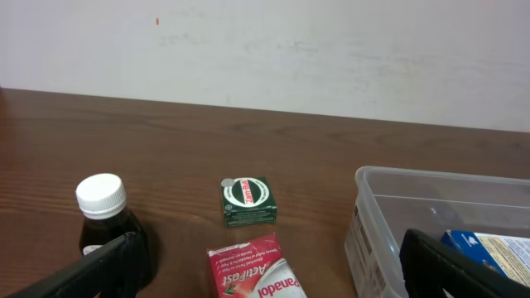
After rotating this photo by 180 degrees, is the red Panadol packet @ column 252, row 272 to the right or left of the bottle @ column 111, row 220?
left

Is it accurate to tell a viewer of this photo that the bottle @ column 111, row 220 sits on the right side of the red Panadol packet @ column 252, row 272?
no

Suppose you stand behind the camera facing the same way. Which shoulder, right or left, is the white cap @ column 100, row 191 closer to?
left

